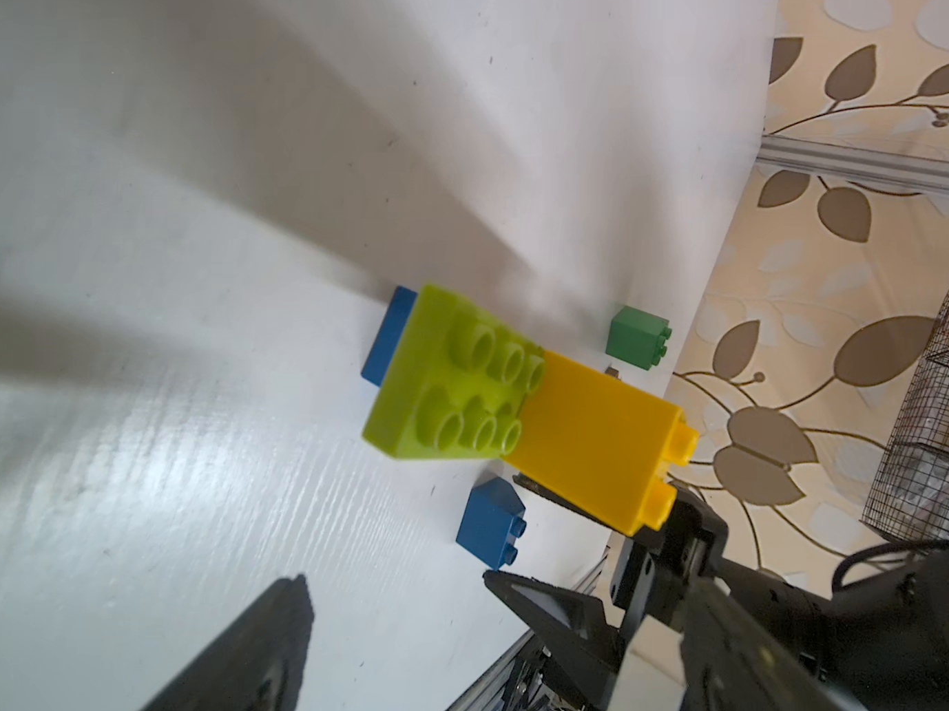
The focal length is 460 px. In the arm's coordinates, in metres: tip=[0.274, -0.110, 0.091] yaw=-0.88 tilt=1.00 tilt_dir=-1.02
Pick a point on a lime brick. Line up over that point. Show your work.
Lime brick: pixel (451, 383)
Where the gripper would land: (264, 445)
Offset right in the picture ≈ 0.018 m
Offset up in the picture ≈ 0.033 m
Picture right, in the arm's axes = (cos(yaw), sin(yaw)) = (cos(-0.88), sin(-0.88)) = (0.637, -0.771)
Picture up, in the arm's axes = (-sin(yaw), cos(yaw)) = (0.771, 0.637)
Move = offset right × picture right + offset up × picture up = 0.018 × (0.637, -0.771) + 0.033 × (0.771, 0.637) = (0.037, 0.007) m
Goal = tip + move = (0.274, -0.110) + (0.037, 0.007) = (0.311, -0.103) m
Distance to move = √(0.037² + 0.007²) = 0.038 m
Lined up already (within 0.02 m)? 0.038 ≥ 0.02, so no
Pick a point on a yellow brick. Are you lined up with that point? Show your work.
Yellow brick: pixel (596, 445)
Where the gripper would land: (264, 445)
Offset right in the picture ≈ 0.049 m
Offset up in the picture ≈ 0.001 m
Picture right, in the arm's axes = (cos(yaw), sin(yaw)) = (cos(-0.88), sin(-0.88)) = (0.637, -0.771)
Picture up, in the arm's axes = (-sin(yaw), cos(yaw)) = (0.771, 0.637)
Move = offset right × picture right + offset up × picture up = 0.049 × (0.637, -0.771) + 0.001 × (0.771, 0.637) = (0.032, -0.037) m
Goal = tip + move = (0.274, -0.110) + (0.032, -0.037) = (0.306, -0.147) m
Distance to move = √(0.032² + (-0.037)²) = 0.049 m
Lined up (within 0.02 m)? 0.049 ≥ 0.02, so no
